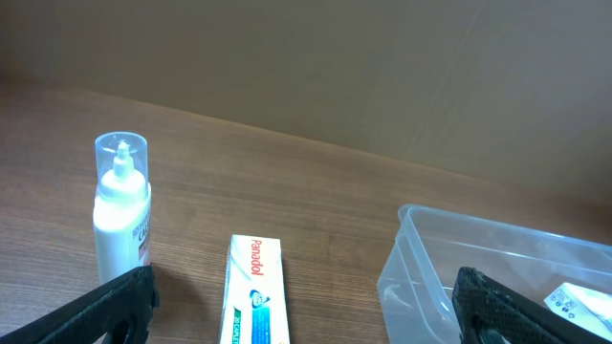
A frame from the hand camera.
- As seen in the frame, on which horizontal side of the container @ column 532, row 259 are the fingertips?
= left
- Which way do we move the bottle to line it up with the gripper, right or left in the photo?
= right
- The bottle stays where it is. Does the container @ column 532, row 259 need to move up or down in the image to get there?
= up
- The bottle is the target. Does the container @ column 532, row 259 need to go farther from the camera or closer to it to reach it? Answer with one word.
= closer
